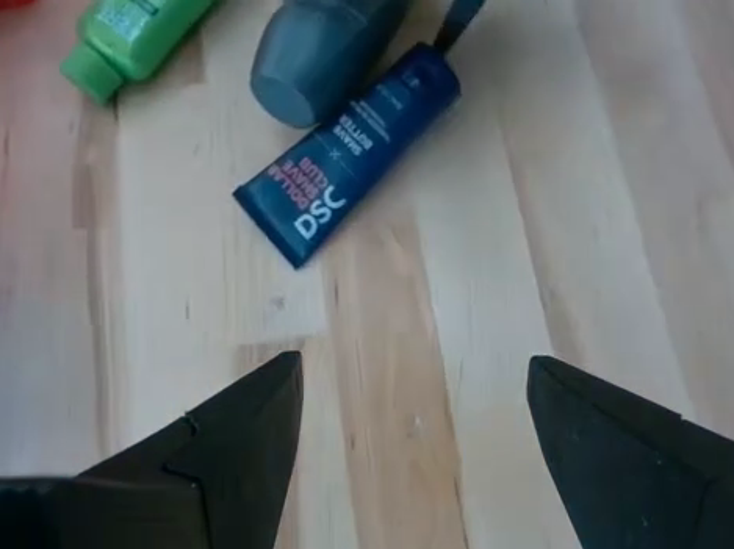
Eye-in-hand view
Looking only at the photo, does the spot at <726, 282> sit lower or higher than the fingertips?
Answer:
higher
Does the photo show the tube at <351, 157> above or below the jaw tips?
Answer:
above
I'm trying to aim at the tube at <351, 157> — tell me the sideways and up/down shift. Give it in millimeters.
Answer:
18 left / 34 up
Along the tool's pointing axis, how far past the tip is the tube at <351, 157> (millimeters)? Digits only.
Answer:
119
